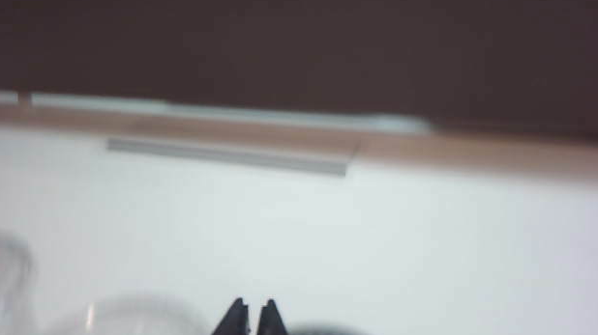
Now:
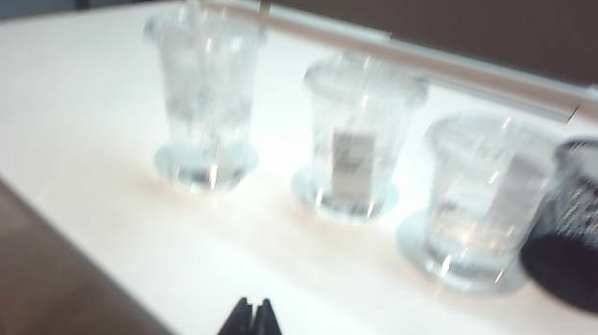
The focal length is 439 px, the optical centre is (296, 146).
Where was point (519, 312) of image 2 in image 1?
out of view
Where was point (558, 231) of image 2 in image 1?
out of view
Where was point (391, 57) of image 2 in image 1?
[166, 132]
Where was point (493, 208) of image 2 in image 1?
out of view
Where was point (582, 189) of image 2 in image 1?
out of view
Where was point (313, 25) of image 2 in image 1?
[80, 109]
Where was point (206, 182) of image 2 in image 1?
out of view
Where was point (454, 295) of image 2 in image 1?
out of view
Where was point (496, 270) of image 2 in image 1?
out of view
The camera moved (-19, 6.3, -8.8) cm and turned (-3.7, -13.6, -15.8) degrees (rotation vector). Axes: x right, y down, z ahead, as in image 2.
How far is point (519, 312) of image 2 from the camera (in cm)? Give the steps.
Same point in image 1: out of view, so can't triangulate
Estimated depth ≈ 30.3 cm
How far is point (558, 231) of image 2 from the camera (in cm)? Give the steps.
Same point in image 1: out of view, so can't triangulate
Estimated depth ≈ 32.4 cm
